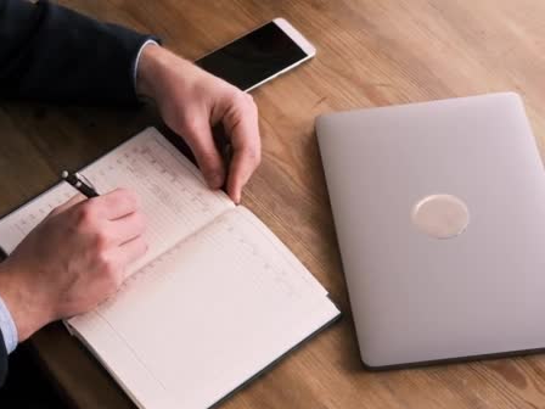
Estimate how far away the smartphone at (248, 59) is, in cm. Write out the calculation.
Edges: (196, 63), (315, 50)
Actual size parallel to the image plane ≈ 14.1 cm
Size in the image = sqrt((315 - 196)^2 + (63 - 50)^2) = 120 px
Focal length ≈ 1620 px
Depth = focal length * actual size / size in the image = 1620 * 14.1 / 120 = 190.3 cm
